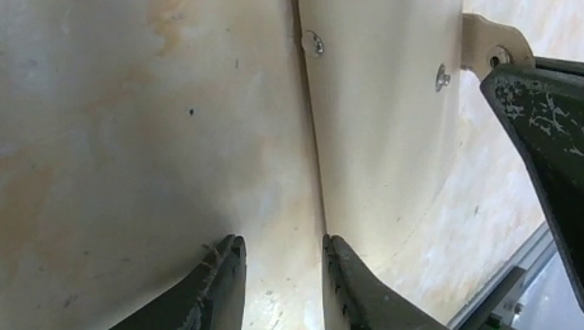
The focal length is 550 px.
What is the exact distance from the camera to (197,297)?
9.6cm

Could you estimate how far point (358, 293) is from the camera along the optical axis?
0.099 meters

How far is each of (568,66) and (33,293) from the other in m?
0.153

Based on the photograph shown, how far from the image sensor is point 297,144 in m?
0.160

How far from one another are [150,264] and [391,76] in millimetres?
84

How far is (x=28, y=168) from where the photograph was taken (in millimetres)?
96

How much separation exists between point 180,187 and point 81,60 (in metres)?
0.040

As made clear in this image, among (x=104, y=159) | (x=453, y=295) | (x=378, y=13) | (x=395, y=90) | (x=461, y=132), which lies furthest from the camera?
(x=453, y=295)

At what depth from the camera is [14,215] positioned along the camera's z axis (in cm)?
9.7

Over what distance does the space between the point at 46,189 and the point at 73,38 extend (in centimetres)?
2.8

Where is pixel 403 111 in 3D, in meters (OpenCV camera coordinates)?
(0.034, -0.016, 0.170)

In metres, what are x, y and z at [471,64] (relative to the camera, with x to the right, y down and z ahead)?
(0.062, -0.035, 0.193)

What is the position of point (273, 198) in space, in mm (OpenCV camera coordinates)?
(-5, 10, 159)

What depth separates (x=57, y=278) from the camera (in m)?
0.109

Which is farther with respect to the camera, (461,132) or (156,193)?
(461,132)

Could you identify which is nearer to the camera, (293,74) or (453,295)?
(293,74)

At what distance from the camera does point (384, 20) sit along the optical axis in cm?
14.4

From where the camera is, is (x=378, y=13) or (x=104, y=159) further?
(x=378, y=13)

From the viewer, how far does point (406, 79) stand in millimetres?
164

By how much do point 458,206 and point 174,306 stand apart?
0.778ft

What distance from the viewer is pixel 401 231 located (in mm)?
200

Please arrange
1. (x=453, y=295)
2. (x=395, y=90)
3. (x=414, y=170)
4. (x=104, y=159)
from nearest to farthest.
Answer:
(x=104, y=159)
(x=395, y=90)
(x=414, y=170)
(x=453, y=295)

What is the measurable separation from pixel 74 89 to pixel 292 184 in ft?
0.262
